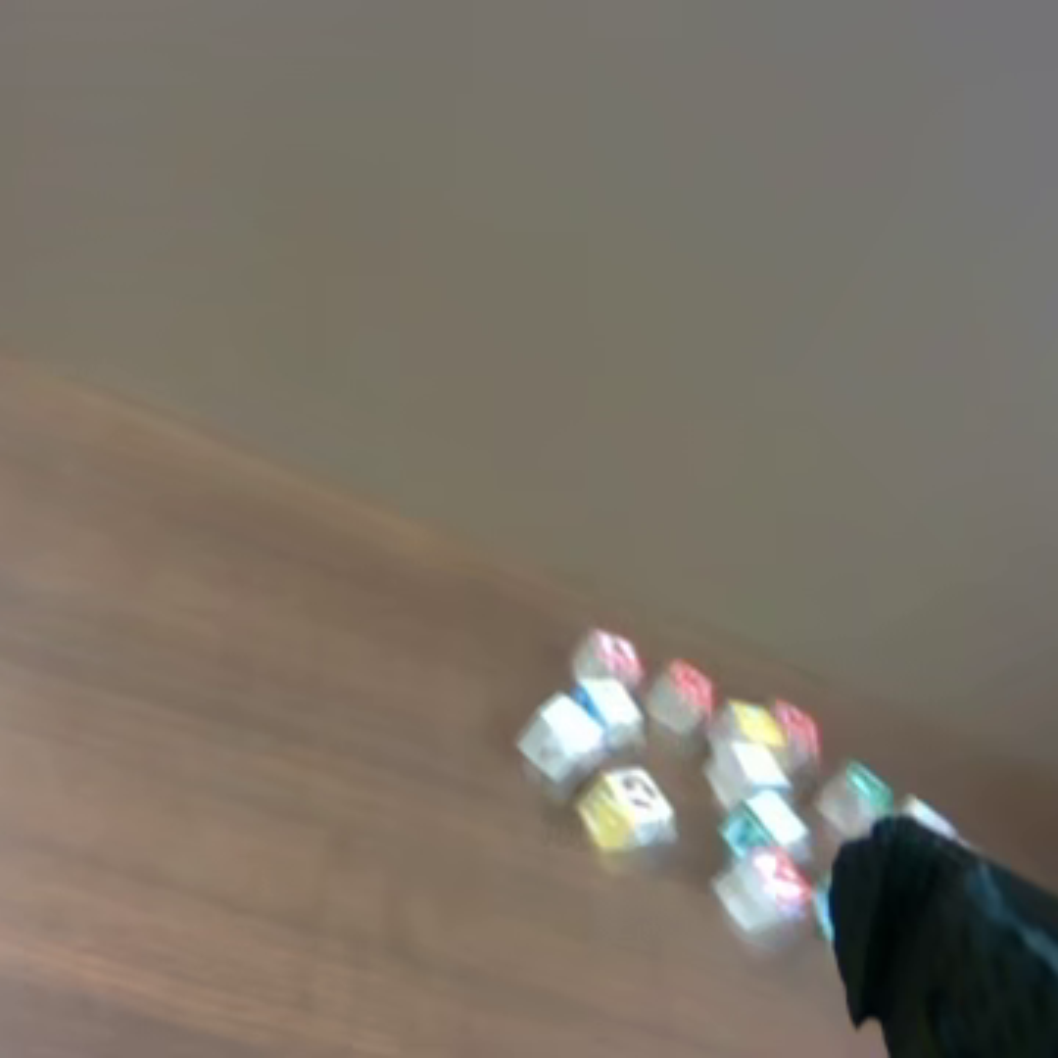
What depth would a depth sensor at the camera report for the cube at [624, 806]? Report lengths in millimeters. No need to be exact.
485 mm.

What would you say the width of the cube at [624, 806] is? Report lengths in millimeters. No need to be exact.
44 mm.

